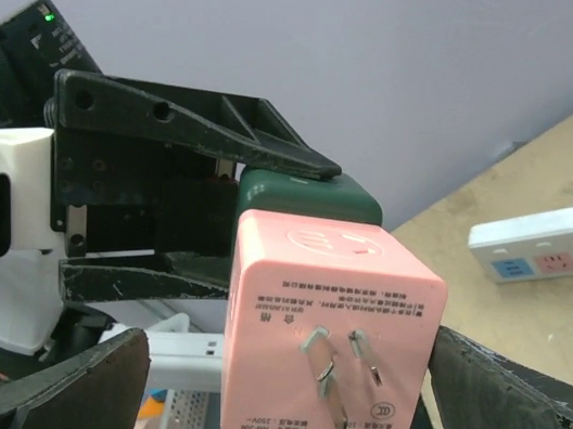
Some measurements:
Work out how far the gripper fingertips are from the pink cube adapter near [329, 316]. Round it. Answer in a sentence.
The pink cube adapter near [329, 316] sits 0.02m from the gripper's fingertips.

